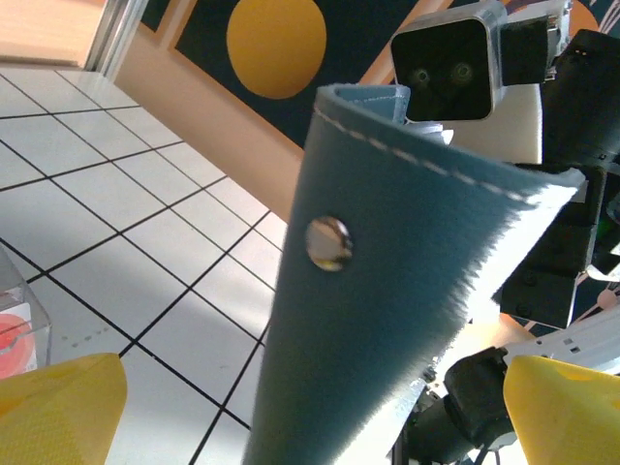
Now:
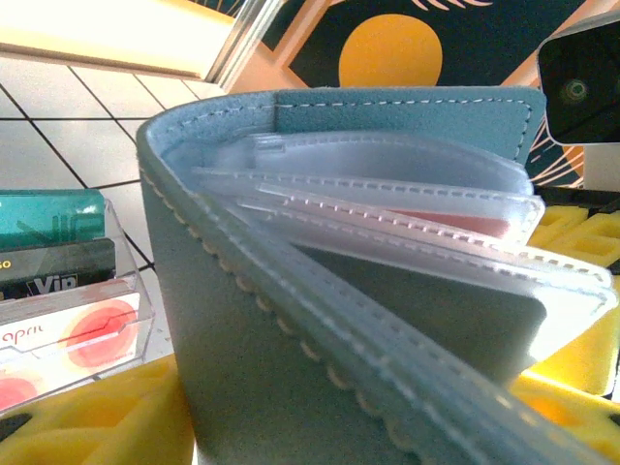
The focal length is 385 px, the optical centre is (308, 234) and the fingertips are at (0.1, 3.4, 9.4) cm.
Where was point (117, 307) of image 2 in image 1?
[4, 322]
